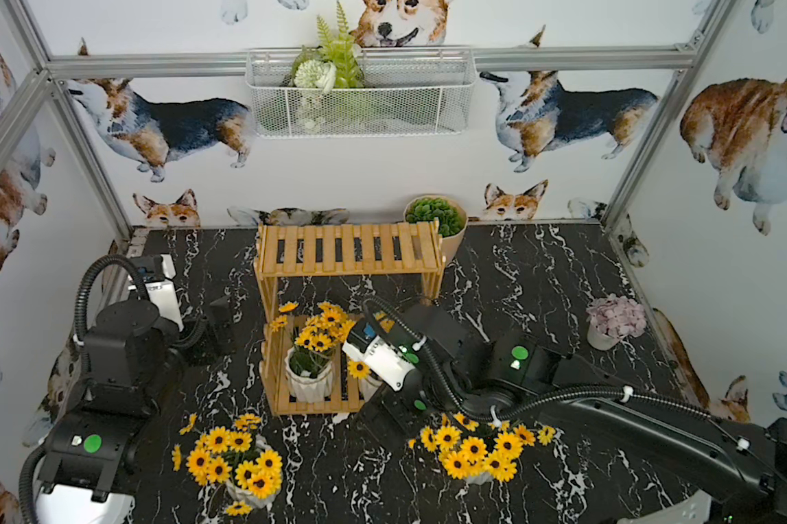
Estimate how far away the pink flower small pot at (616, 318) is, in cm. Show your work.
Endpoints: (616, 293), (616, 344)
Physical size ≈ 9.8 cm
Size in pixels = 344 − 293 = 51 px
Focal length ≈ 510 px
Distance = focal length × physical size ÷ size in pixels = 510 × 9.8 ÷ 51 = 98.0 cm
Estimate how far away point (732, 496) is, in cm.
43.0
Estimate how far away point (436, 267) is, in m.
0.799
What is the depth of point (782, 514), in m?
0.391
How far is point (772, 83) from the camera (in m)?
0.814
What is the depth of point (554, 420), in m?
0.485
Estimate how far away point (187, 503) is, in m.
0.844
